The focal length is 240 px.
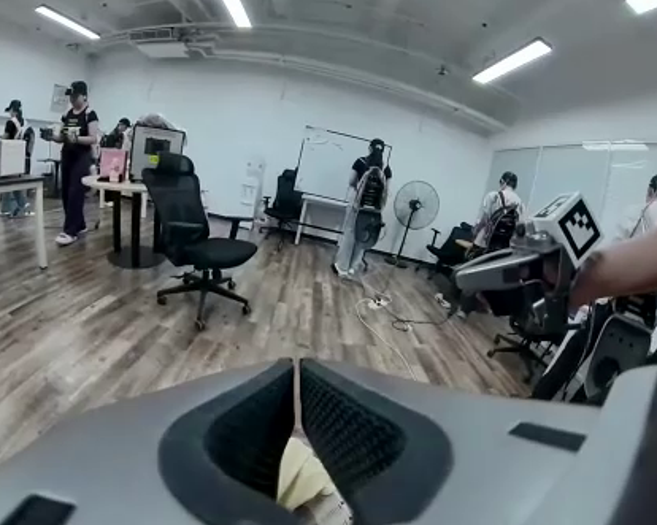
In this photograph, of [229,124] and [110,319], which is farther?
[229,124]

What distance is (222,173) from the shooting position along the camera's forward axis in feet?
11.848

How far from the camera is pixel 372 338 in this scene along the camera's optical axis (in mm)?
1799

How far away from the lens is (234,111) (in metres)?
3.347

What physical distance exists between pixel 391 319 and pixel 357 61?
12.727 feet

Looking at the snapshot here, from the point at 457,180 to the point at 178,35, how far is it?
5288 millimetres

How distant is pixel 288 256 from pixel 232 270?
95.2cm

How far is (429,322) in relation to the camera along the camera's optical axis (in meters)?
2.301

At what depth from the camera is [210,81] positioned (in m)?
3.129

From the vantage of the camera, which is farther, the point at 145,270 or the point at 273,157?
the point at 273,157

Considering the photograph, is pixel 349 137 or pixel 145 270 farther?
pixel 349 137

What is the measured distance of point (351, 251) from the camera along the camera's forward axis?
2800 mm

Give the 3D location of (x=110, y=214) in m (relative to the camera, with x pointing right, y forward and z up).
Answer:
(-3.255, 2.664, 0.689)

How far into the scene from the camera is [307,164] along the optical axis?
3015 mm

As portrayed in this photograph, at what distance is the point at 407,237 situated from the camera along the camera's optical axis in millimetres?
4190

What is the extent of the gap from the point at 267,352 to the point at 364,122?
3.794m

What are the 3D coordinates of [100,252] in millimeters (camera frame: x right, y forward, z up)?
(-2160, 1678, 61)

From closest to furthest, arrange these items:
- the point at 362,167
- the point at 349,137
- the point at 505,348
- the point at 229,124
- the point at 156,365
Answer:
the point at 156,365 → the point at 505,348 → the point at 362,167 → the point at 349,137 → the point at 229,124

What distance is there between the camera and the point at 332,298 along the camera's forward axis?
2245 mm

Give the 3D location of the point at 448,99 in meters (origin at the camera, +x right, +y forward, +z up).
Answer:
(1.976, 3.181, 2.522)

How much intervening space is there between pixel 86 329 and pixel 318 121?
13.081 feet

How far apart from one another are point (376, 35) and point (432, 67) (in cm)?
107.2

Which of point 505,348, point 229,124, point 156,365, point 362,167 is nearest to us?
point 156,365
